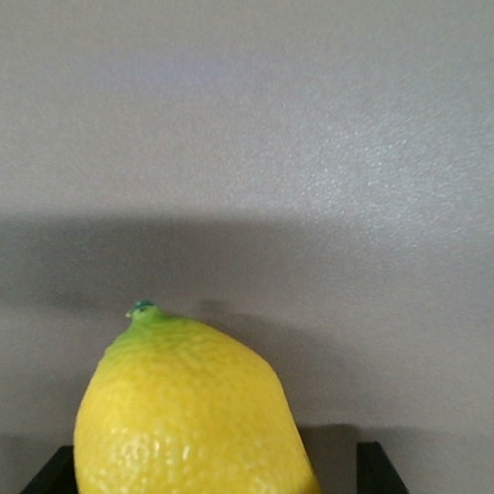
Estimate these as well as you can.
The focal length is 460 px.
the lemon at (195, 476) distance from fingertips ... 0.059 m
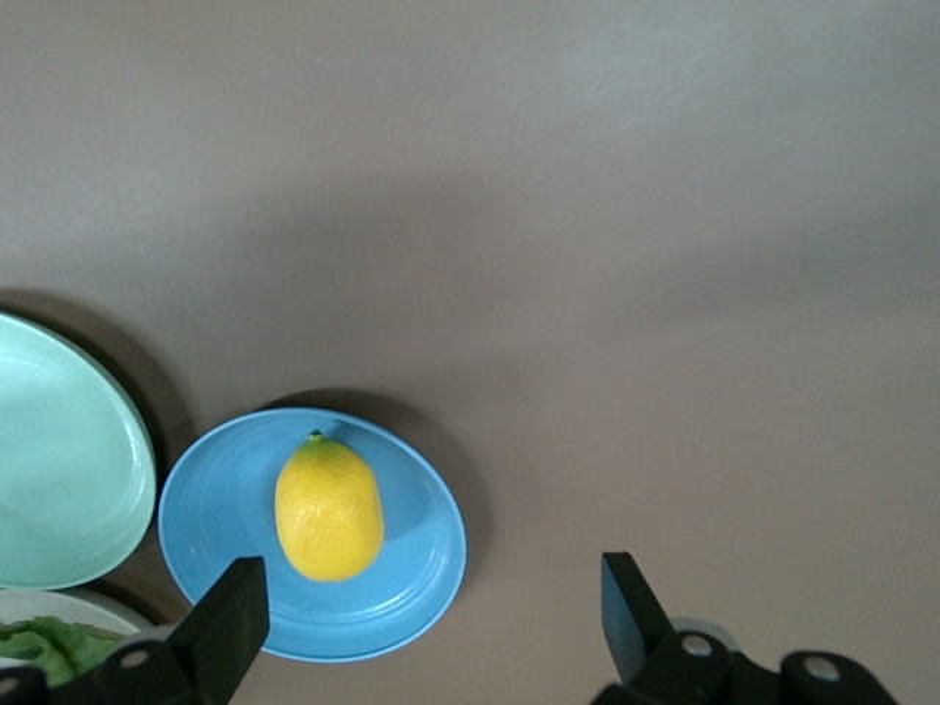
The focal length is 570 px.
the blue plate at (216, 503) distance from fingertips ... 0.262 m
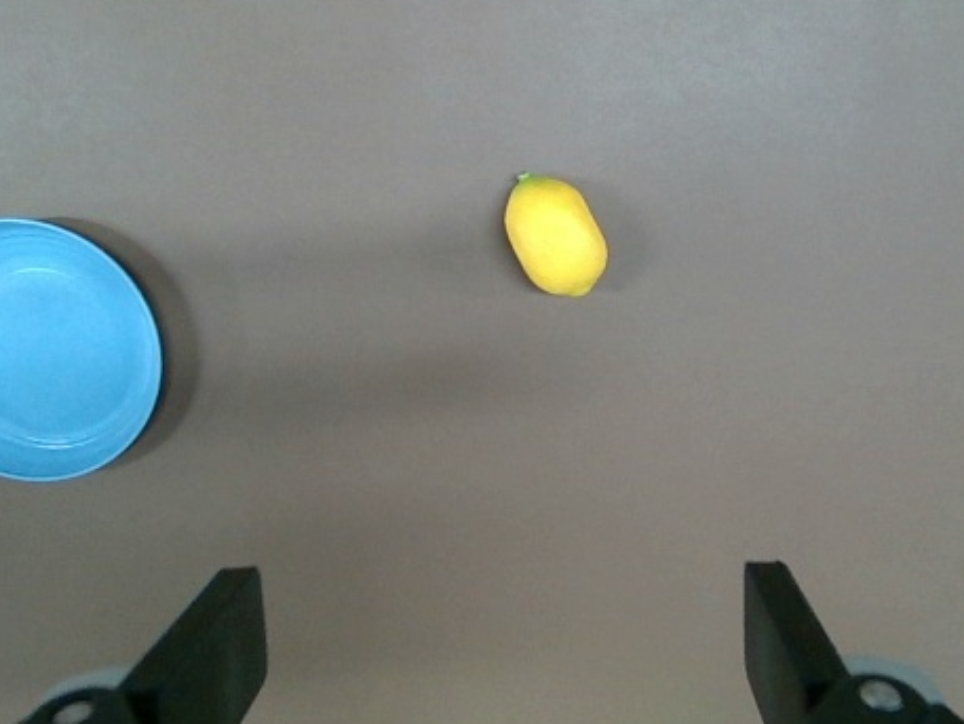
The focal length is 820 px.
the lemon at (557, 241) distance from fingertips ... 0.393 m
